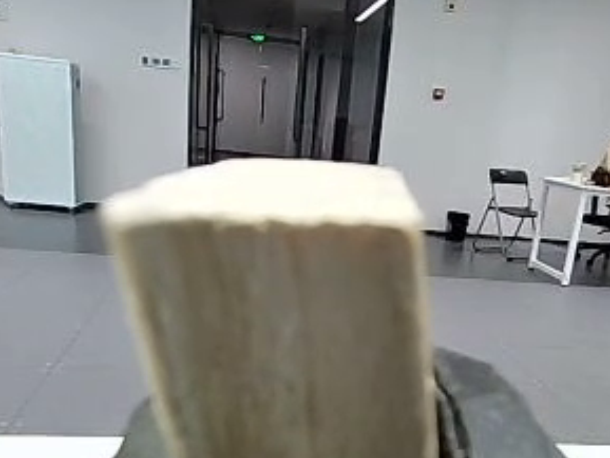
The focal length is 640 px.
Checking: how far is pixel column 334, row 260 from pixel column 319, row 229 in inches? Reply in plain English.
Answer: About 0.1 inches, straight-line.
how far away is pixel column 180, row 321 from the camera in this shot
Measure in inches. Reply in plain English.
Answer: It's 2.2 inches away.
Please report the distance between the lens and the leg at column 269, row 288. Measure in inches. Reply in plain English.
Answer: It's 2.1 inches away.
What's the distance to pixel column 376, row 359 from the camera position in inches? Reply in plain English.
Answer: I'd estimate 2.1 inches.
